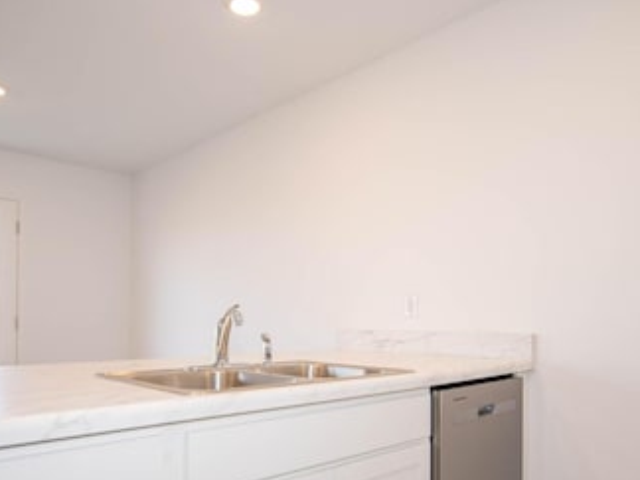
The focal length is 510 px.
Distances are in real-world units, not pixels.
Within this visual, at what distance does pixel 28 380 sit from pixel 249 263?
2384 millimetres

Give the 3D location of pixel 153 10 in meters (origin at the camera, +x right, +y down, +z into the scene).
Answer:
(-0.76, -1.00, 2.48)

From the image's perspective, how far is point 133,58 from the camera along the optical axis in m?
2.90

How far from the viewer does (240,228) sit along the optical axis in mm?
3719

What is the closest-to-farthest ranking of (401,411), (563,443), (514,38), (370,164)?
(401,411) → (563,443) → (514,38) → (370,164)

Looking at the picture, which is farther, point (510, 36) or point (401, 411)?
point (510, 36)

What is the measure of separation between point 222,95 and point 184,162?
3.86 ft

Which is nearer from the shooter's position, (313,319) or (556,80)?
(556,80)

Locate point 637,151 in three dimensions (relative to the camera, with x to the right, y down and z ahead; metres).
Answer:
(1.11, -0.29, 1.95)

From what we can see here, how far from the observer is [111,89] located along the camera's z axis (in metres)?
3.28

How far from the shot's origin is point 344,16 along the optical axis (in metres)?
2.54

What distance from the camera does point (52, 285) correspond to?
4452 millimetres

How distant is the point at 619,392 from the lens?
185 centimetres

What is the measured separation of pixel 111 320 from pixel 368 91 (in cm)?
329

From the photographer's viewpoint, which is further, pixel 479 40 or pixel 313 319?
pixel 313 319

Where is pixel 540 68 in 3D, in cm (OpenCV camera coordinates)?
(88, -66, 227)

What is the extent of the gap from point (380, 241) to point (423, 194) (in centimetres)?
34

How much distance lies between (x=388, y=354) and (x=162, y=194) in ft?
9.65

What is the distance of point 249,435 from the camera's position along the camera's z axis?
110 centimetres

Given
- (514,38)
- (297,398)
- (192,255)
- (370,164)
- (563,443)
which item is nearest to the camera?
(297,398)

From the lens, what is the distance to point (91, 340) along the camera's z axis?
182 inches

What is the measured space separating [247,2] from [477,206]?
1336mm

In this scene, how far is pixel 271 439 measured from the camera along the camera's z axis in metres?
1.14
